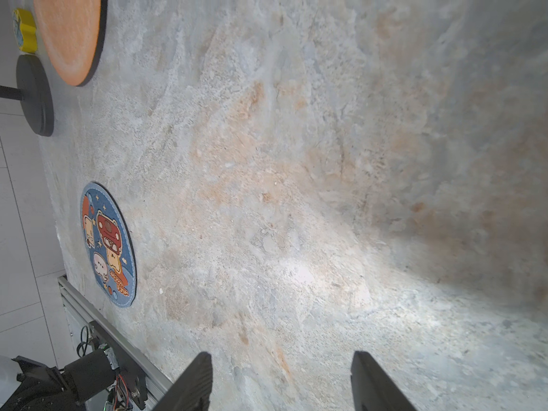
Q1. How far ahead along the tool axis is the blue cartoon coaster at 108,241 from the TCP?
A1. Still 9.6 in.

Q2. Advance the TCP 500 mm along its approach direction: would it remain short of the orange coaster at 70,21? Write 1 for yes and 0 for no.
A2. 0

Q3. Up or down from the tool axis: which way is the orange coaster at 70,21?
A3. Move the gripper up.

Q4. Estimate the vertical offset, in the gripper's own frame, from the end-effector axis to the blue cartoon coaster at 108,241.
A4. Move the gripper 3.8 in down.

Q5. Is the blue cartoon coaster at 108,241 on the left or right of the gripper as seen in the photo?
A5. Left, judging by the image.

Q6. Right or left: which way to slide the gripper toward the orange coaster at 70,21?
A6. My answer: left.

